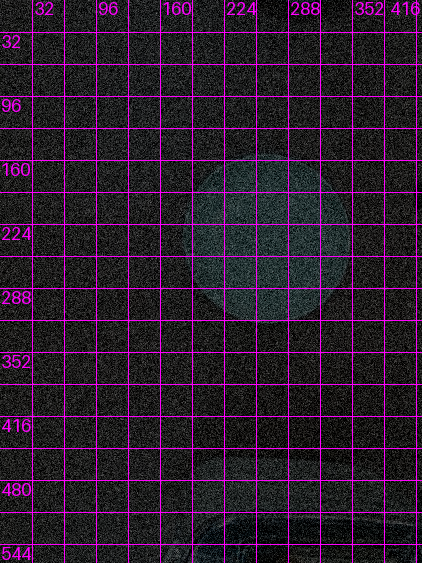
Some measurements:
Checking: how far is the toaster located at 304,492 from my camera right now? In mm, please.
around 430 mm

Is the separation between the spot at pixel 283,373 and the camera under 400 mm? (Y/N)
N

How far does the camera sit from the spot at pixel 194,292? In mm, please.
around 570 mm

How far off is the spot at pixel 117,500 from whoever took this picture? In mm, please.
around 544 mm

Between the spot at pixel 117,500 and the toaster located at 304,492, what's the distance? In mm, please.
around 236 mm

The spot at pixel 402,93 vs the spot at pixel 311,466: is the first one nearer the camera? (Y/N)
N

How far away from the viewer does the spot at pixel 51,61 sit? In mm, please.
around 588 mm

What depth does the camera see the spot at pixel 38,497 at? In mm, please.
around 541 mm

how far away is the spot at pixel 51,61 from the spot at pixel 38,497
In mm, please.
around 510 mm

